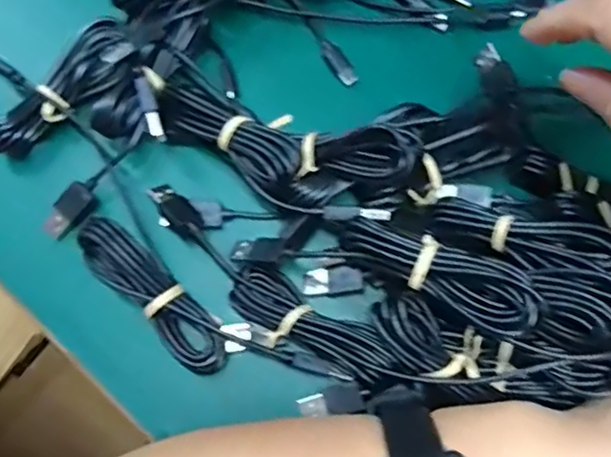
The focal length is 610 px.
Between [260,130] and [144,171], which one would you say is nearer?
[260,130]

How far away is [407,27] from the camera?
1.138 ft

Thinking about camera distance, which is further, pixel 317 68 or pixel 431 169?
pixel 317 68

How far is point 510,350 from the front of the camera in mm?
272

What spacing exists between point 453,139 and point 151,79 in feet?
0.514

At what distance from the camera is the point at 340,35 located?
0.348 meters

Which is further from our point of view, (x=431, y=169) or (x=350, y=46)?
(x=350, y=46)

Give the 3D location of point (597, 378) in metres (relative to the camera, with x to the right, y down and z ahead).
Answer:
(0.127, 0.065, 0.267)

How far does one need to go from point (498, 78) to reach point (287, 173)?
5.22 inches

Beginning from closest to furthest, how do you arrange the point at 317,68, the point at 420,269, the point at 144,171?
the point at 420,269, the point at 144,171, the point at 317,68

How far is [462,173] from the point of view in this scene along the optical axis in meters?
0.313

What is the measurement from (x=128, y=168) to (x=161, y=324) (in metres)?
0.086

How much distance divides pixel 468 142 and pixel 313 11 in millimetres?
114

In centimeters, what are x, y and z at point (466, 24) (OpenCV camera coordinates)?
(9.0, -11.4, 34.2)

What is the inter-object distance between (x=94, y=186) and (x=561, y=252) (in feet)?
0.740

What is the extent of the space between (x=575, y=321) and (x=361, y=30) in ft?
0.641

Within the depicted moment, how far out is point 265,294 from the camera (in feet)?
0.989

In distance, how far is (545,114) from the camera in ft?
1.060

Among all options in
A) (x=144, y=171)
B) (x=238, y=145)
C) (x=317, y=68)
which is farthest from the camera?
(x=317, y=68)

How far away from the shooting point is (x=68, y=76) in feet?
1.066

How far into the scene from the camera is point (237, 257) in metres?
0.299

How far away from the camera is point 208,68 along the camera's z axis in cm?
34.3

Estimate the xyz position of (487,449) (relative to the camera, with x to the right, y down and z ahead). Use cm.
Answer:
(7.2, 8.8, 24.3)
